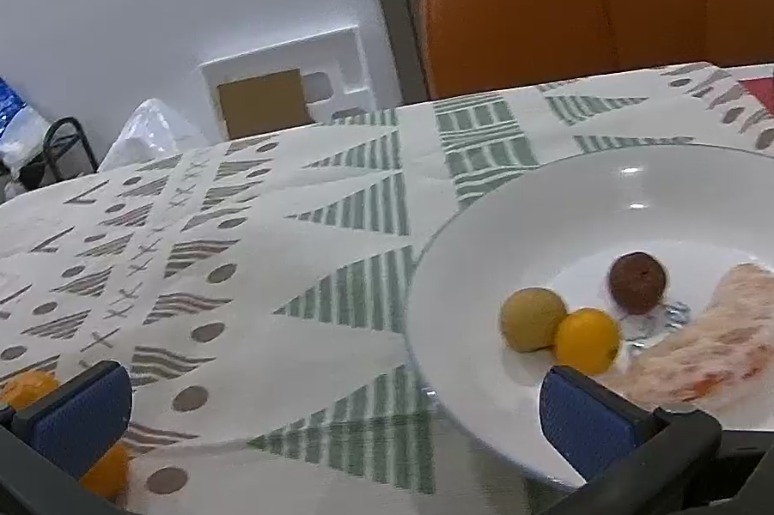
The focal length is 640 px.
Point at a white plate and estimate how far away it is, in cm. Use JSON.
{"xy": [707, 211], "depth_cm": 26.6}
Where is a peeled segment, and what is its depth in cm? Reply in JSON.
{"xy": [716, 359], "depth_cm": 18.8}
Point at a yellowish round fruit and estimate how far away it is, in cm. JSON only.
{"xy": [530, 316], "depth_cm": 23.8}
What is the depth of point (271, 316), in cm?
32.0
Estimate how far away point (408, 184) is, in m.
0.399
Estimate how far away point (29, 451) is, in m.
0.073
